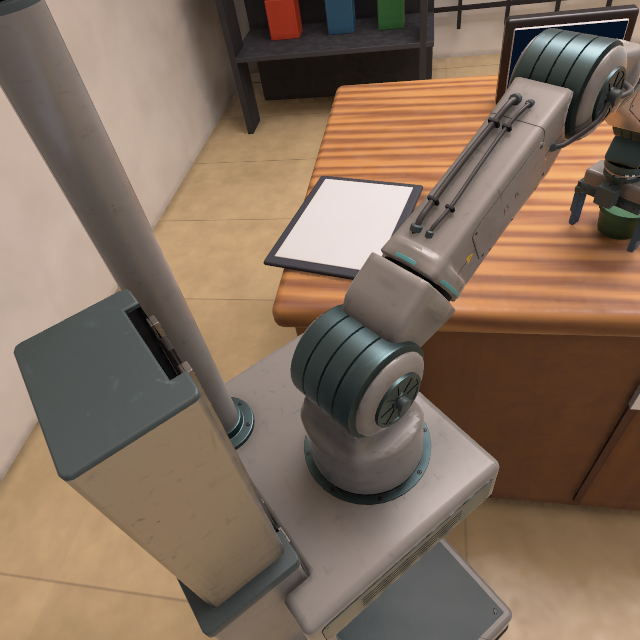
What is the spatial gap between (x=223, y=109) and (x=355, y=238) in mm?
2998

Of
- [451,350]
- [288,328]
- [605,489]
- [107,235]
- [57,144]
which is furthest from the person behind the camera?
[288,328]

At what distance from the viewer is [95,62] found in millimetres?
2190

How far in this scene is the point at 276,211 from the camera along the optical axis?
8.709 ft

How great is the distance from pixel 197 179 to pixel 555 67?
2.751 metres

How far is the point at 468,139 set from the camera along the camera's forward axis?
1.282m

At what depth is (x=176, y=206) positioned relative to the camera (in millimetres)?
2820

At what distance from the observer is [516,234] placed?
1.006 metres

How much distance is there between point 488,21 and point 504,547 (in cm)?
356.8

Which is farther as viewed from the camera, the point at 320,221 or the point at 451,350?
the point at 320,221

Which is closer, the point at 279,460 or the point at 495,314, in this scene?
the point at 279,460

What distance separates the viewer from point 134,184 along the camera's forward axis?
250.9cm

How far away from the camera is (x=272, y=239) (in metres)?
2.491

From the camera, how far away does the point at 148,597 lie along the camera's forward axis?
1420 millimetres

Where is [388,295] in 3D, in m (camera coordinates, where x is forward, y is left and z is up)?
(0.482, -0.067, 0.024)

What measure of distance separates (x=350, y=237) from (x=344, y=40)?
2385 mm

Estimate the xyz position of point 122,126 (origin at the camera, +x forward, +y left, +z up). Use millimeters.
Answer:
(2397, 960, 940)

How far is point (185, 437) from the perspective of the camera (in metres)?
0.319

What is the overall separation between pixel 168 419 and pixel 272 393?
0.424 meters

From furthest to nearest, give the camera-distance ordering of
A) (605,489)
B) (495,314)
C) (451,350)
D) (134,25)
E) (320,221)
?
1. (134,25)
2. (605,489)
3. (320,221)
4. (451,350)
5. (495,314)

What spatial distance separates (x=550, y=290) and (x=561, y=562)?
87.7 centimetres

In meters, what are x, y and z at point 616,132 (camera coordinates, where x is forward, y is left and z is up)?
(0.794, -0.477, 0.302)

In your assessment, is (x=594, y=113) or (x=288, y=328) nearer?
(x=594, y=113)
